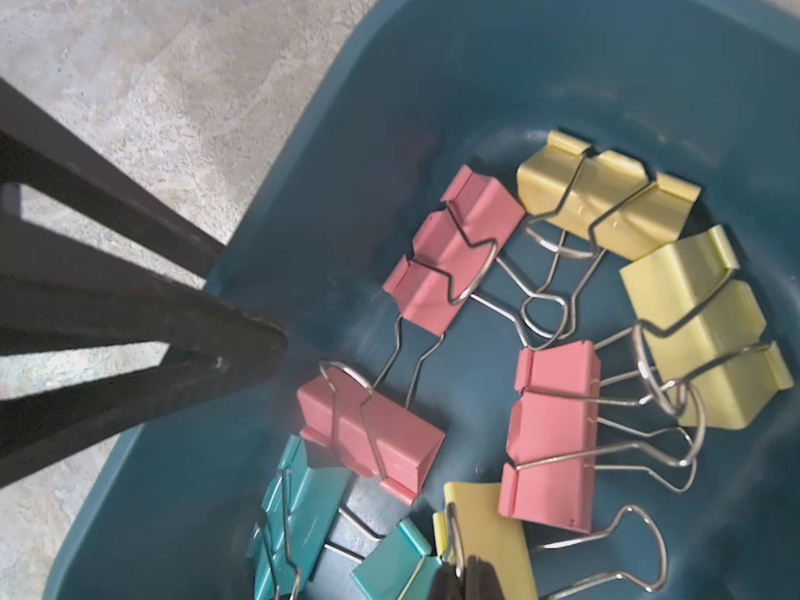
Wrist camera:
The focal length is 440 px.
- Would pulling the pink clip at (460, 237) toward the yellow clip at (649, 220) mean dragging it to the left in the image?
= no
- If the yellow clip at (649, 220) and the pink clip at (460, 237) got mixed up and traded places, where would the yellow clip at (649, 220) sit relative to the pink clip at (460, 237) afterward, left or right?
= left
